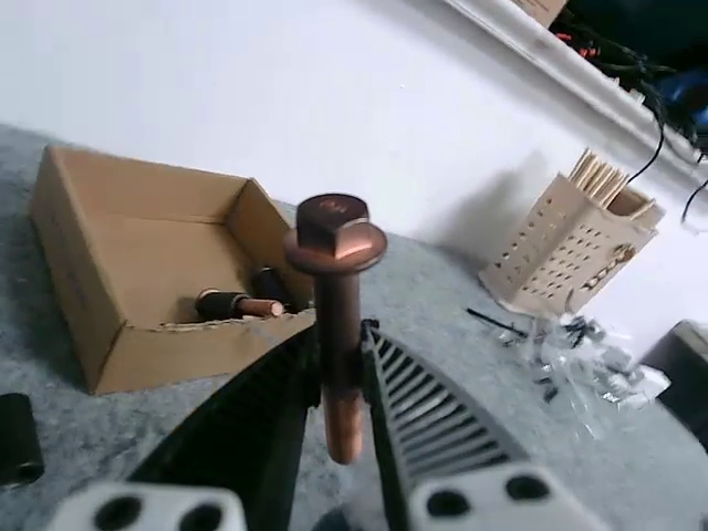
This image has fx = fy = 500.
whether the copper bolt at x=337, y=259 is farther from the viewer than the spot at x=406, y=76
No.
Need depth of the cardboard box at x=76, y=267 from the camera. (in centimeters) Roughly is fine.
Its depth is about 25 centimeters.
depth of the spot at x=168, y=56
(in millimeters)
That's 401 millimeters.
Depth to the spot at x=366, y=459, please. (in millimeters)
Roughly 294 millimeters.
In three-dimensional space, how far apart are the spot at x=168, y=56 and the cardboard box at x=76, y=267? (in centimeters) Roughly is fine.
approx 22 centimeters
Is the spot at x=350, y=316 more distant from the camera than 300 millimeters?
No.
